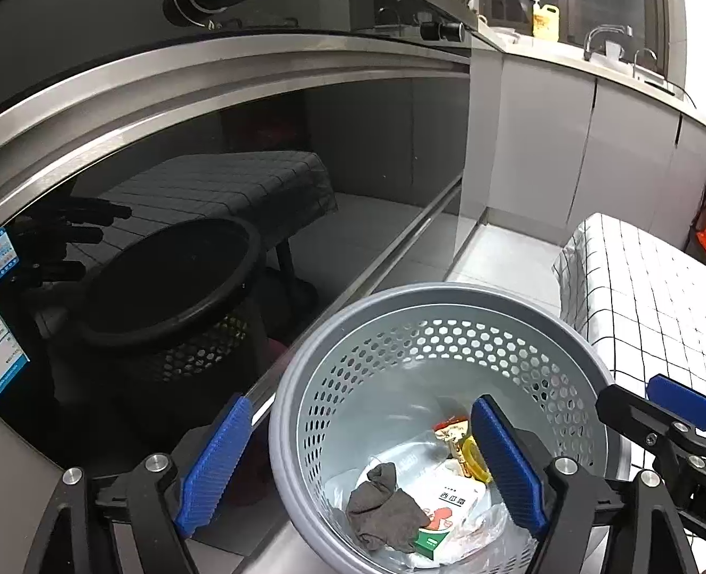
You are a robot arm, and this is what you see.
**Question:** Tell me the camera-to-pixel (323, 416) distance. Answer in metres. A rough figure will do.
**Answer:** 0.27 m

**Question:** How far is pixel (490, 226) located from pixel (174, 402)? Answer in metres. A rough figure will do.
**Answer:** 1.35 m

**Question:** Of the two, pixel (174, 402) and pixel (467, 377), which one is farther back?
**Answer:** Pixel (467, 377)

